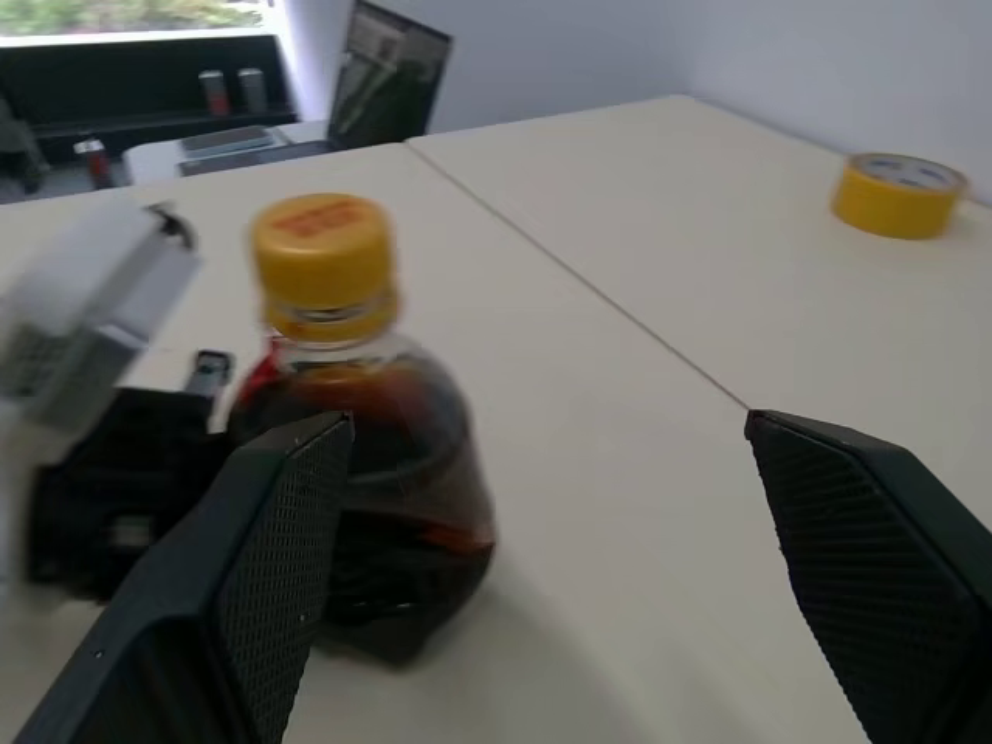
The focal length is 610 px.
What's the distance from my viewpoint to the yellow cap located at (321, 247) (cm)? Digits only. 11.9
The yellow cap located at (321, 247) — how wide is it in reality (cm)? Digits only. 2.7
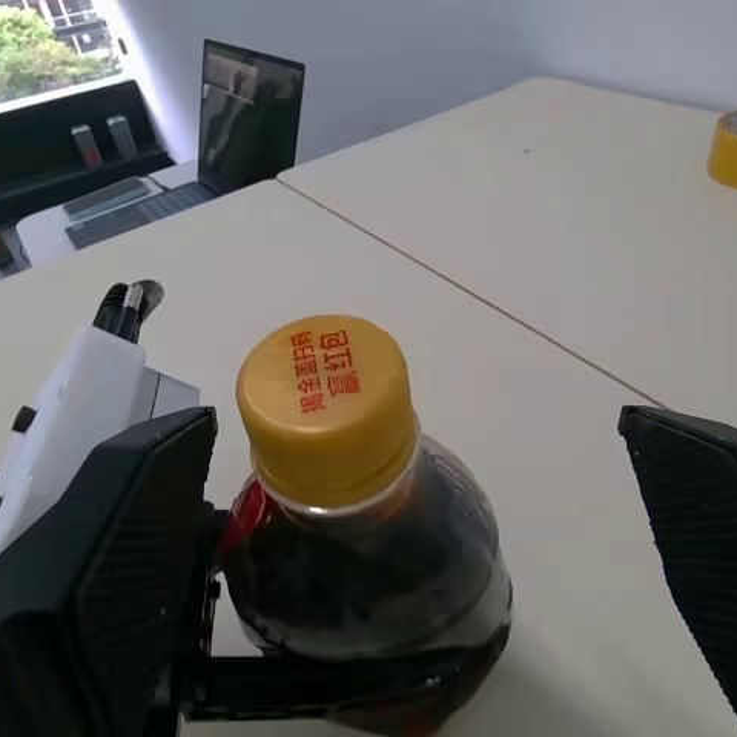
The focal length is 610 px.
What's the distance from my viewpoint to the bottle located at (361, 545) (cm)? Digits only. 11.5
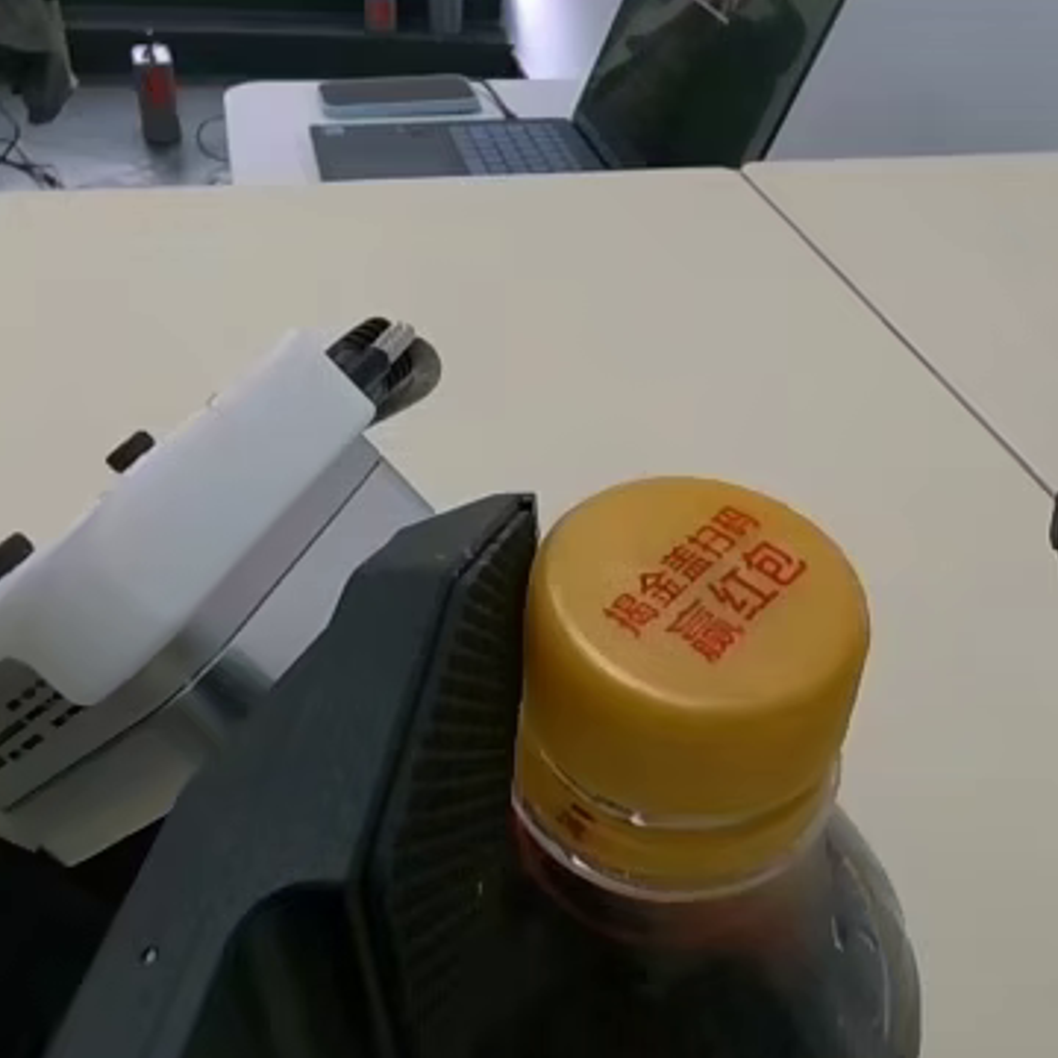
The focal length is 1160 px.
What's the distance from my viewpoint to the yellow cap located at (697, 618) (cm)? Digits only. 8.7
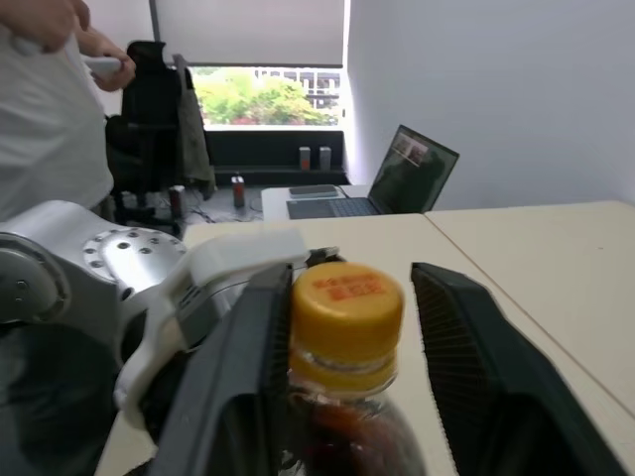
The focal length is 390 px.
What's the distance from my viewpoint to the bottle located at (349, 406) (cm)? Digits only. 8.8
